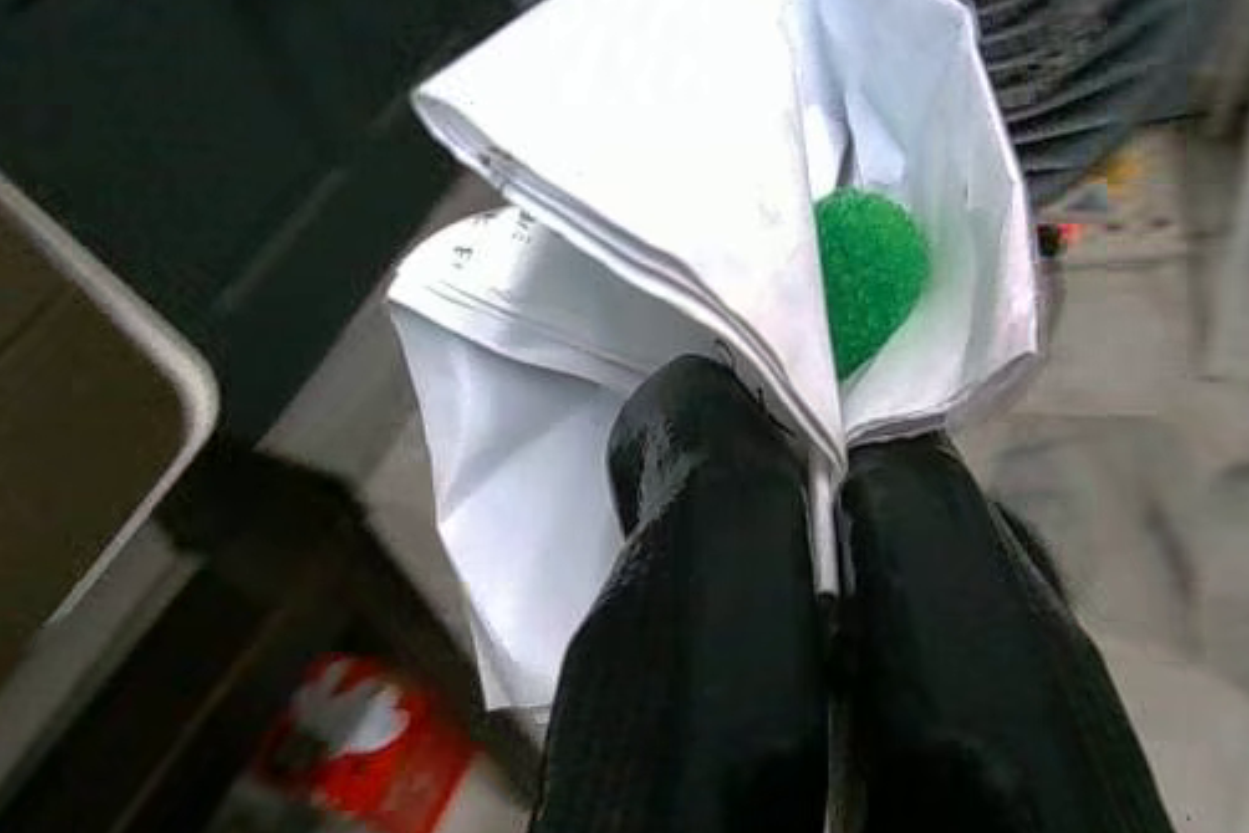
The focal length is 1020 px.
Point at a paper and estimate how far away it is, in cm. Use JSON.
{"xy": [663, 120], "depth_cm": 8.8}
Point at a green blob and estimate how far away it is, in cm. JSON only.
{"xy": [872, 244], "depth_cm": 10.0}
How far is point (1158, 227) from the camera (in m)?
1.112
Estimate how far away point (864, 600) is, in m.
0.066
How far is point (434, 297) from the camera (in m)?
0.111
